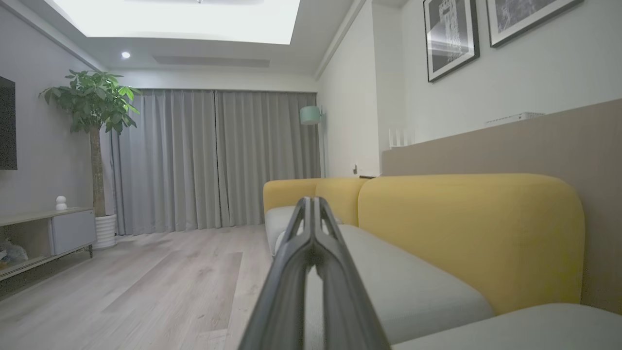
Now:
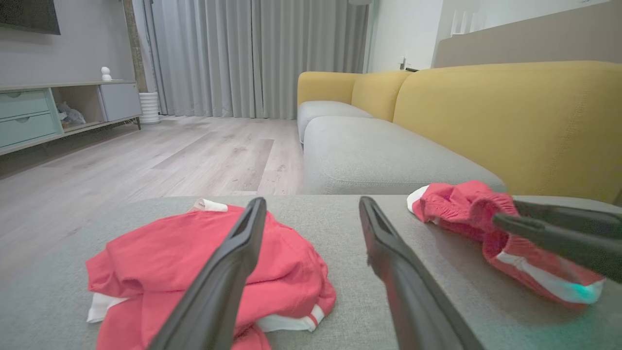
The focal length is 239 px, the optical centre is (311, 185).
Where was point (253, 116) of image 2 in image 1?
[219, 226]
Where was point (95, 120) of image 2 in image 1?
[39, 255]
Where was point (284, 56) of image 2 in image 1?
[247, 168]
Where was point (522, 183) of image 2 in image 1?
[498, 291]
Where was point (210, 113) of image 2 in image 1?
[172, 228]
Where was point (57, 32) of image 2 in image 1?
[14, 167]
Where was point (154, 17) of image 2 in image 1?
[120, 144]
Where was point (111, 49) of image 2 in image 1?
[71, 177]
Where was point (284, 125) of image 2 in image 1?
[251, 232]
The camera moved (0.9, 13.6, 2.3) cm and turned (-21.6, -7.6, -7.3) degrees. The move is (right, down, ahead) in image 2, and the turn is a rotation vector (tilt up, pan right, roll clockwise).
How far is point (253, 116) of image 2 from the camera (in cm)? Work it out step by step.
Match in image 1: (219, 226)
Lens distortion: small
With the camera's turn undone = (219, 226) rotated by (21.6, 7.6, 7.3) degrees = (254, 125)
Parallax in y = 125 − 116 = 9 px, too small to triangulate
Depth ≈ 349.0 cm
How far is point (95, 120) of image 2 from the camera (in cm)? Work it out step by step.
Match in image 1: (39, 255)
Lens distortion: too large to triangulate
Depth ≈ 196.8 cm
